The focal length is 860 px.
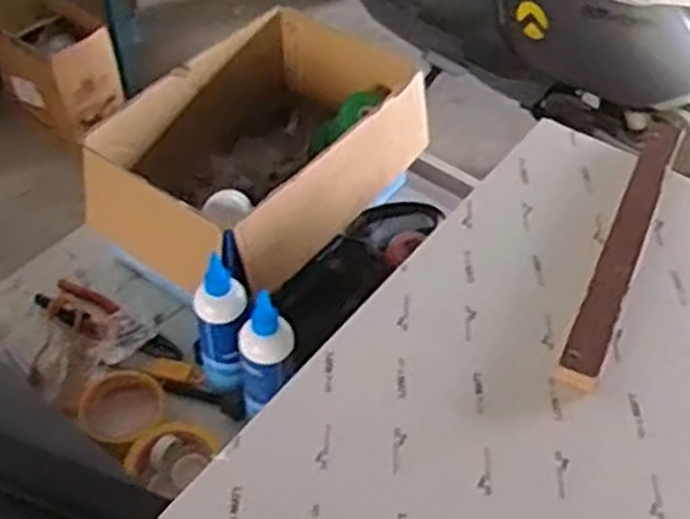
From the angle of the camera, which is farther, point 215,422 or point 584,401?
point 215,422

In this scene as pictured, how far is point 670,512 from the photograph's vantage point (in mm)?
604

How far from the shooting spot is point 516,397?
0.67m

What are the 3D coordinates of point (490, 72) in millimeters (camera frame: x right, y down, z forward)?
(301, -387, 1794)

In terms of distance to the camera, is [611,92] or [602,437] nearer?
[602,437]

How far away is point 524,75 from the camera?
1.74 metres

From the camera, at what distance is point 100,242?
92.5cm

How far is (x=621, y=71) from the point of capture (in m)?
1.59

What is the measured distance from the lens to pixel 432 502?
1.996 ft

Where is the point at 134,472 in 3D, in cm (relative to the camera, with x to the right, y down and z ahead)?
(-19.0, 19.3, 77.6)

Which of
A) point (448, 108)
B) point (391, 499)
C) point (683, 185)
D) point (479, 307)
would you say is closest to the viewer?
point (391, 499)

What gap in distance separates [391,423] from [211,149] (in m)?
0.47

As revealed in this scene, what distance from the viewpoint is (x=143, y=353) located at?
0.86 meters

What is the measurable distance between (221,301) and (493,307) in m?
0.24

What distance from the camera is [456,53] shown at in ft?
5.98

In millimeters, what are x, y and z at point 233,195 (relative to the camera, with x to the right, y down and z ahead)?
(-105, -60, 805)

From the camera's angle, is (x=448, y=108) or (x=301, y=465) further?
(x=448, y=108)

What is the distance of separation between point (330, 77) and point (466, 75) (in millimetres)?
819

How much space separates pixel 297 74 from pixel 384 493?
1.909ft

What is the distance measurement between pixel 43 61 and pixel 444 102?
32.66 inches

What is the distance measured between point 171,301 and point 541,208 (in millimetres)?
391

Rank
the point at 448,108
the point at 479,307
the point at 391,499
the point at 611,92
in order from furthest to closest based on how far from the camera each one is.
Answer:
1. the point at 448,108
2. the point at 611,92
3. the point at 479,307
4. the point at 391,499

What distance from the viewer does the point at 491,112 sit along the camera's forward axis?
1816 millimetres
